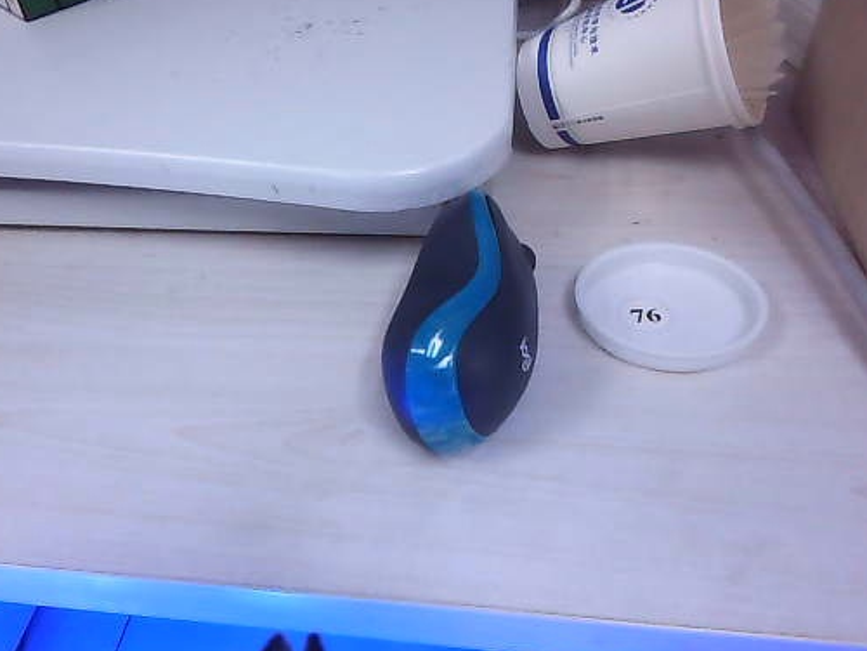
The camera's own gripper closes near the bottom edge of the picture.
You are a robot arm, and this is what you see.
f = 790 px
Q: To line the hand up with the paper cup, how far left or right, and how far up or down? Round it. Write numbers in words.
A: Right: eleven centimetres / up: one centimetre.
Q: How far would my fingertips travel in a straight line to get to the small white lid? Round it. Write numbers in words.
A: Twenty-five centimetres.
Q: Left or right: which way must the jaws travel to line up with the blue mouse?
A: Right.
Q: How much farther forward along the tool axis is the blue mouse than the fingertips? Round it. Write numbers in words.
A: Fourteen centimetres.
